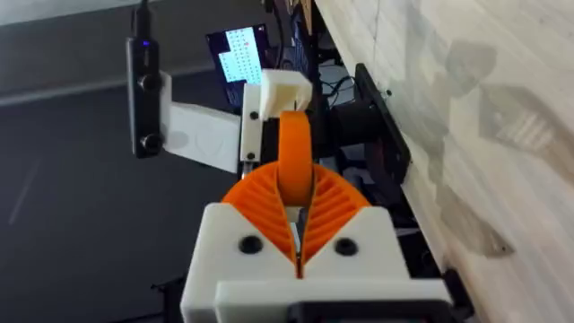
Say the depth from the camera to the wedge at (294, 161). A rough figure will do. 18 cm
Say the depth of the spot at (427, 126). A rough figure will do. 35 cm
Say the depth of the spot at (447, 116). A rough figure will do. 30 cm
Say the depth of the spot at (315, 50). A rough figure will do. 95 cm
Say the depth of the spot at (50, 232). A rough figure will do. 265 cm
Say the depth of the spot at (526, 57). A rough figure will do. 20 cm
